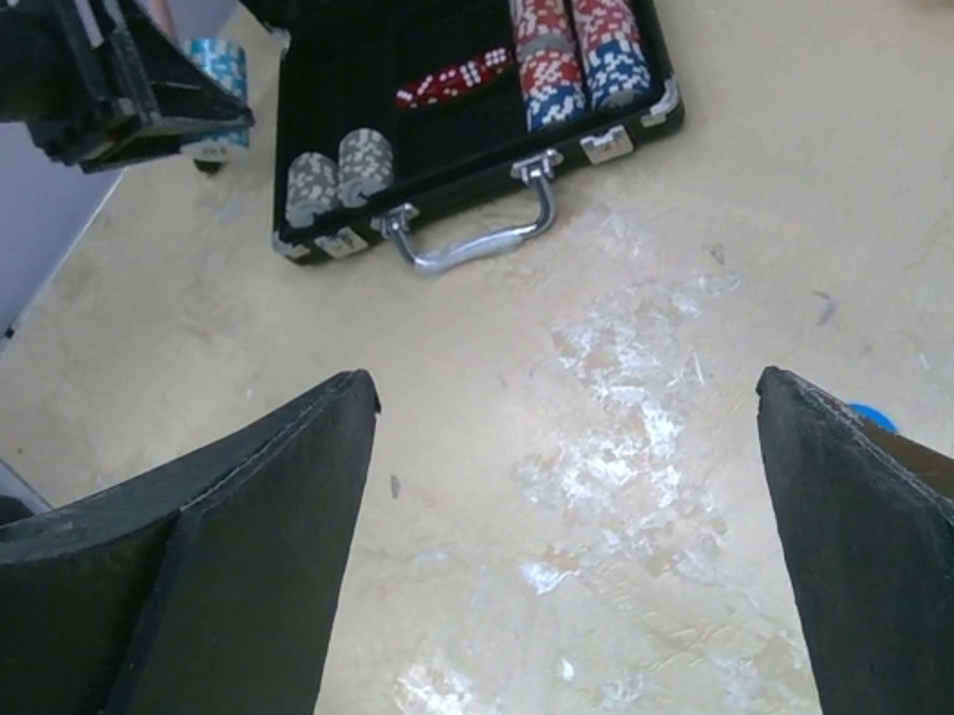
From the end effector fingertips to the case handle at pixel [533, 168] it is 359 millimetres.
